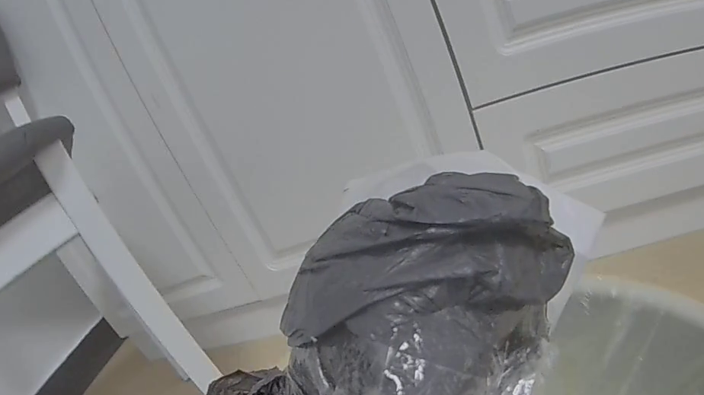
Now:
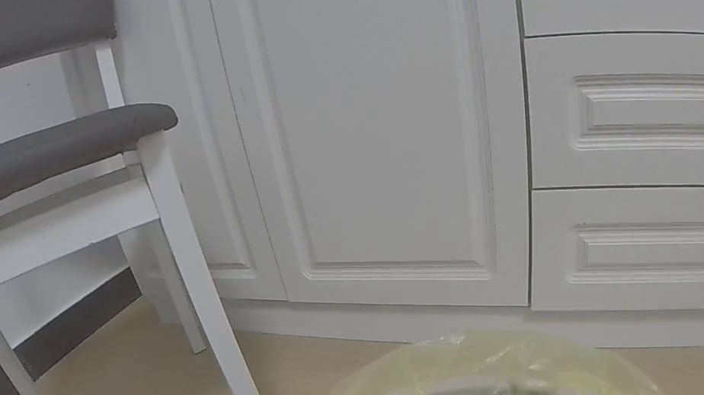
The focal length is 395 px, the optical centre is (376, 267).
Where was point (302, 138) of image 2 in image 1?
[225, 125]
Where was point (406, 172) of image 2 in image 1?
[338, 129]
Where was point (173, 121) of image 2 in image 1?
[68, 130]
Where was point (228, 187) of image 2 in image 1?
[167, 200]
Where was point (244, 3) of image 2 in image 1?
[132, 8]
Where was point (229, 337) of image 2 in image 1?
[190, 343]
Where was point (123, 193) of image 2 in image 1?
[35, 217]
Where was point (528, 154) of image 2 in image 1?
[457, 74]
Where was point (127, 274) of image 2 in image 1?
[102, 322]
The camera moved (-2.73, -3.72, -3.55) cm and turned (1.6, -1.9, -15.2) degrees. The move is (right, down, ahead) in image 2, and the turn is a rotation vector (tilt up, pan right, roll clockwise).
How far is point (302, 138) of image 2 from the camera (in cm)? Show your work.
Match in image 1: (225, 125)
Lens distortion: too large to triangulate
Estimated depth ~ 53.4 cm
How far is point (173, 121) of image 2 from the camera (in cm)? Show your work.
Match in image 1: (68, 130)
Lens distortion: too large to triangulate
Estimated depth ~ 30.1 cm
